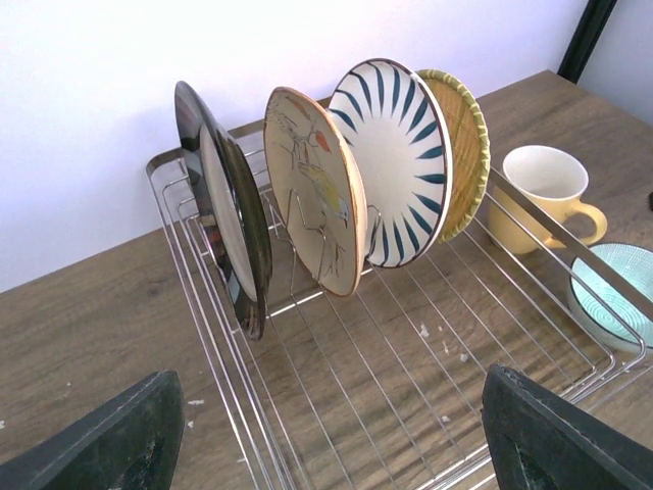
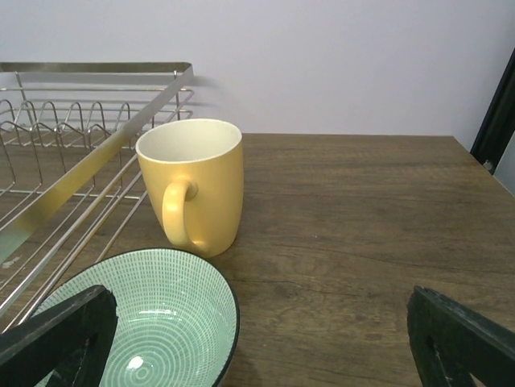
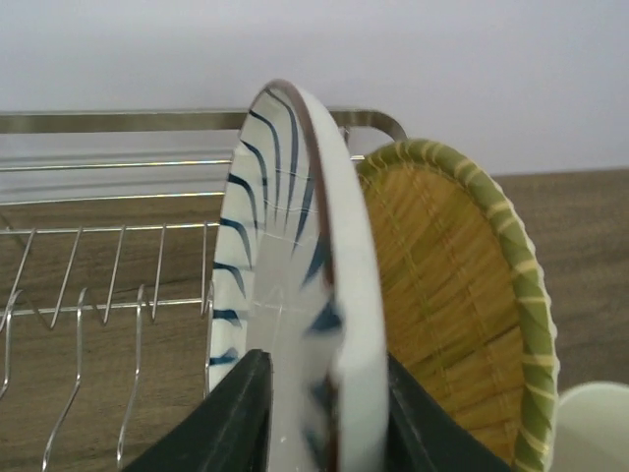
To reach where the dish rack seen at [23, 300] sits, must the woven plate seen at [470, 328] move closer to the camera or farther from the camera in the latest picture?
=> Farther.
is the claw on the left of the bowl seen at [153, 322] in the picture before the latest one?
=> No.
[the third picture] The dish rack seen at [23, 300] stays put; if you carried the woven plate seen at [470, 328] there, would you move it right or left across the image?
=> Left.
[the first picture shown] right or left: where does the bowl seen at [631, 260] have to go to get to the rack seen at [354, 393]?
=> Left.
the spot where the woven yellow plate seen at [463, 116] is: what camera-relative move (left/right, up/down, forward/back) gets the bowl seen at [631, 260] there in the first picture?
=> 17.7cm left; 13.3cm up; 2.8cm back.
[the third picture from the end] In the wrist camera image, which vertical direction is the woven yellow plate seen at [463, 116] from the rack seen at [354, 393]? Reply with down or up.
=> Up.
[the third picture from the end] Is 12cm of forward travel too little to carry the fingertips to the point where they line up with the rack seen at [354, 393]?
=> Yes.
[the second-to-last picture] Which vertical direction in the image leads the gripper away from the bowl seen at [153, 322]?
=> Up.
